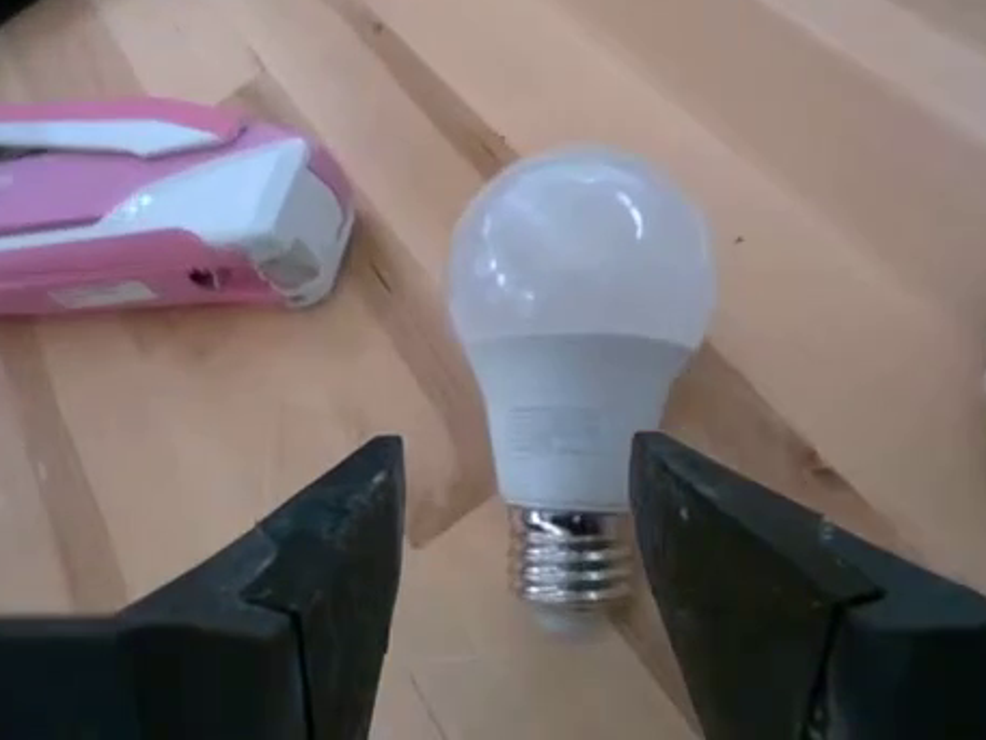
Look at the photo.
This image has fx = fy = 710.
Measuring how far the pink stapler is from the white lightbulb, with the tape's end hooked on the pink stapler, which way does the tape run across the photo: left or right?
right

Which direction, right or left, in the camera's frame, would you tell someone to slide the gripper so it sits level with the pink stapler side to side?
left

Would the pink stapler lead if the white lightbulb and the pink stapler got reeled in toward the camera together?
no

